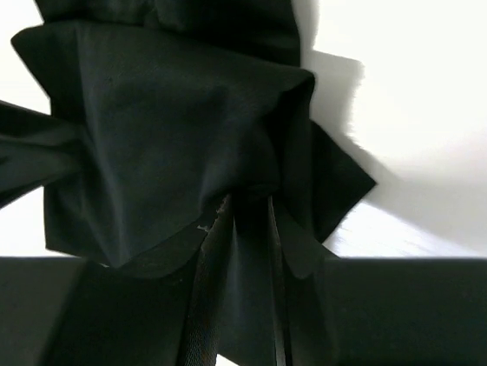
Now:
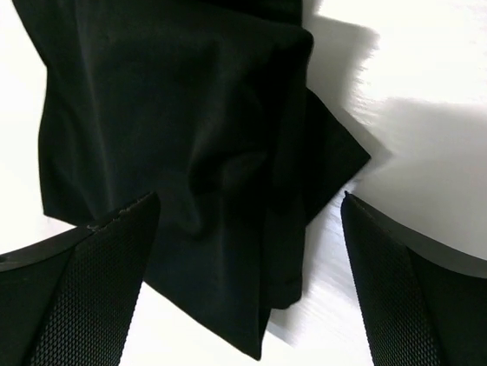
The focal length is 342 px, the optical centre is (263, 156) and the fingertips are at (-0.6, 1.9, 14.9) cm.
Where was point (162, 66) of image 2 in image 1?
[169, 104]
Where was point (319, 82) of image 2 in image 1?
[320, 111]
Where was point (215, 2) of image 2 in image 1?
[216, 42]
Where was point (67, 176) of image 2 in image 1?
[75, 208]
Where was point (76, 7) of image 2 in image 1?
[79, 50]
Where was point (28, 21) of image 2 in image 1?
[30, 62]
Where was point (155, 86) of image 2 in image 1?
[163, 123]
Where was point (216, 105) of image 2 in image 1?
[227, 144]
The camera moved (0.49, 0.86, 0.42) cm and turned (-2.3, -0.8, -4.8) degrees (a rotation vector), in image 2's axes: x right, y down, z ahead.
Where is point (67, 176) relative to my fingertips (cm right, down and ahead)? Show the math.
Match in image 1: (75, 208)
Lens distortion: too large to triangulate
Depth ≈ 25.6 cm
Right of the camera = (x − centre x) × depth ÷ focal length = (67 − 263) × 25.6 ÷ 342 = -14.7 cm
Down from the camera = (y − centre y) × depth ÷ focal length = (176 − 156) × 25.6 ÷ 342 = 1.5 cm
From the fingertips = (right, down, depth) − fingertips = (-14.7, 1.5, 25.6) − (-0.6, 1.9, 14.9) = (-14.1, -0.4, 10.7) cm
Between the fingers? no
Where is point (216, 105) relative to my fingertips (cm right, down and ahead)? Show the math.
Match in image 1: (227, 144)
Lens distortion: small
Without the rotation = (227, 144) rotated by (2.3, 0.8, 4.8) degrees = (233, 127)
Disparity in y = 127 − 105 = 22 px
Pixels from centre = 127 − 156 = -29 px
Depth = (focal length × move down − pixels from centre × move ahead) ÷ disparity = (342 × 0.86 − (-29) × 0.42) ÷ 22 = (294.12 − (-12.18)) ÷ 22 = 306.3 ÷ 22 = 13.9 cm
Right of the camera = (x − centre x) × depth ÷ focal length = (216 − 263) × 13.9 ÷ 342 = -1.9 cm
Down from the camera = (y − centre y) × depth ÷ focal length = (105 − 156) × 13.9 ÷ 342 = -2.1 cm
From the fingertips = (right, down, depth) − fingertips = (-1.9, -2.1, 13.9) − (-0.6, 1.9, 14.9) = (-1.3, -4.0, -1.0) cm
Between the fingers? no
